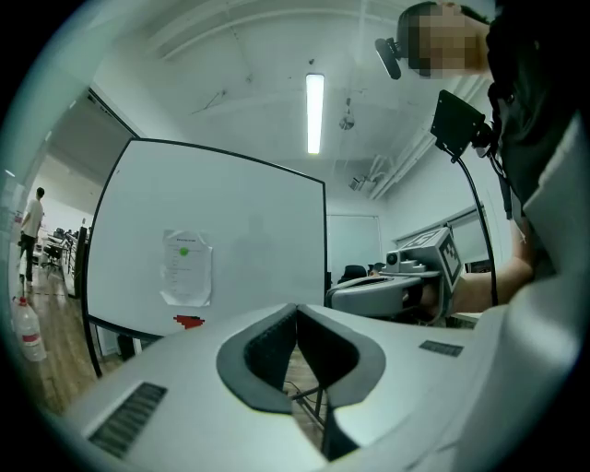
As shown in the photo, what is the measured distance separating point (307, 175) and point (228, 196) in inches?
19.27

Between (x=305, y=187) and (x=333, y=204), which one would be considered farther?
(x=333, y=204)

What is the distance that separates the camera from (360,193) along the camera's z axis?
329.8cm

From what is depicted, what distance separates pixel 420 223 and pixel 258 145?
364.7 centimetres

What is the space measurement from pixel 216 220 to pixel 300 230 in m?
0.41

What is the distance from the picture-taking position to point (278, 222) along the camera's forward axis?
66.9 cm

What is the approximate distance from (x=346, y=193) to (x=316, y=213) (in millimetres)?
2895

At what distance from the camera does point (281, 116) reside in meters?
2.06

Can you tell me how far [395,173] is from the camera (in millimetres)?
2234

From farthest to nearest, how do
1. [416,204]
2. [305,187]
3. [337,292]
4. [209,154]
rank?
[416,204], [305,187], [209,154], [337,292]

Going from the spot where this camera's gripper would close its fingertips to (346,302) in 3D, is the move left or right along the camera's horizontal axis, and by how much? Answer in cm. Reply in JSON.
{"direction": "right", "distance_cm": 4.2}

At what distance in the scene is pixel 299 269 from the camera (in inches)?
26.28

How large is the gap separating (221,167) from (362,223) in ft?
10.38

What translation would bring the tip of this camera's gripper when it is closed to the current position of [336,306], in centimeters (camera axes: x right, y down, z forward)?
(3.3, 1.6, 1.3)

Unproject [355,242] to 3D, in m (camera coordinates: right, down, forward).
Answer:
(1.357, 0.173, 2.945)

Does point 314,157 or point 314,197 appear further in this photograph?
point 314,157

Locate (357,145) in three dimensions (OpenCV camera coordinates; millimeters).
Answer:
(1276, -1833, 2400)

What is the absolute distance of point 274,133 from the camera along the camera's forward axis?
240.1 cm

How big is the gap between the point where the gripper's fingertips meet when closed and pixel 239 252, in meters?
0.51

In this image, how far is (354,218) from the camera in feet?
10.16

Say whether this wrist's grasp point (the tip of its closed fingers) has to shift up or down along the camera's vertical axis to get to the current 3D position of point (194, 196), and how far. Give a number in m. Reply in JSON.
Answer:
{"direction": "up", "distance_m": 0.218}

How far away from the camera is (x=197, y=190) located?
1.714 feet

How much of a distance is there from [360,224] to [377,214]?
1.896 feet

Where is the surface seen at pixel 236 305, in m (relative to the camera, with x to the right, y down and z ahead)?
(-0.235, 0.286, 0.506)

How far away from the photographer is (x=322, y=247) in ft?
2.48

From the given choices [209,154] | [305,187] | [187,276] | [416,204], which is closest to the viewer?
[187,276]

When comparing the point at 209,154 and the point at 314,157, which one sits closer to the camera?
the point at 209,154
